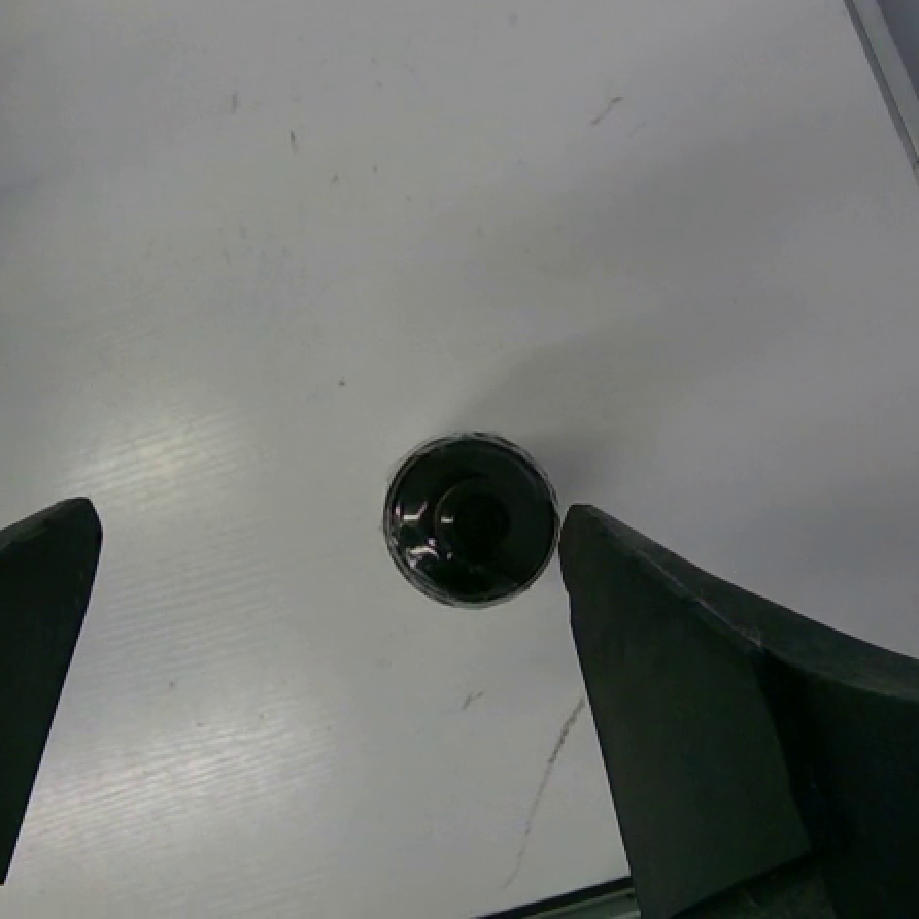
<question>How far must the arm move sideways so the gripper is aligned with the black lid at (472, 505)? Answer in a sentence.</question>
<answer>The TCP must translate sideways to align with the black lid at (472, 505), by 1.7 in right.</answer>
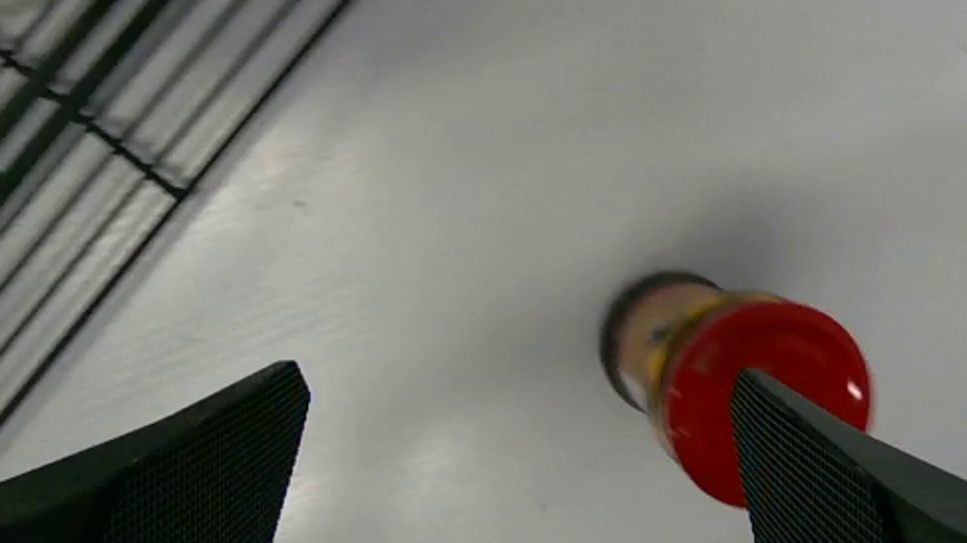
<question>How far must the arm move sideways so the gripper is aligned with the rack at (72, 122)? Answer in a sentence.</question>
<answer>The TCP must translate sideways to align with the rack at (72, 122), by 7.7 in left.</answer>
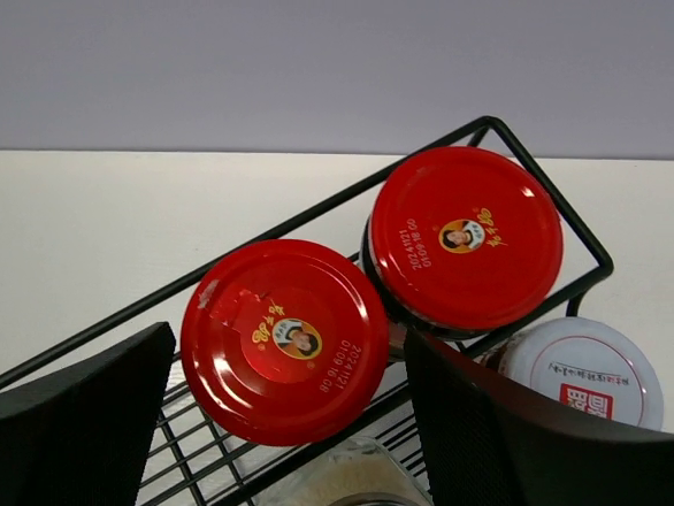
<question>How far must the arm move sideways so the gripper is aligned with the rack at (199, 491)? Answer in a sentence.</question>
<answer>The TCP must translate sideways to align with the rack at (199, 491), by 3.2 in left.</answer>
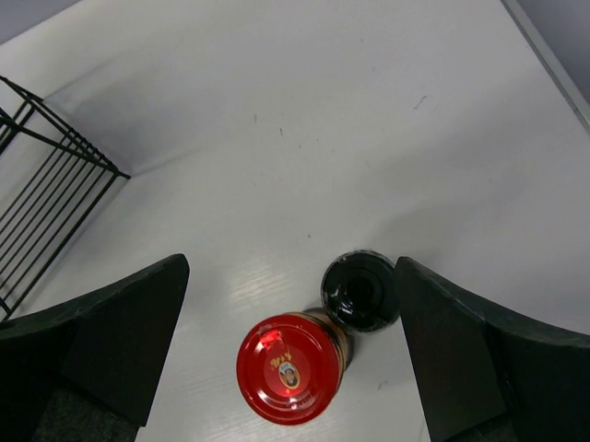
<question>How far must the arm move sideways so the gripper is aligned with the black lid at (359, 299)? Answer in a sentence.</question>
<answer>The TCP must translate sideways to align with the black lid at (359, 299), by 1.7 in right.</answer>
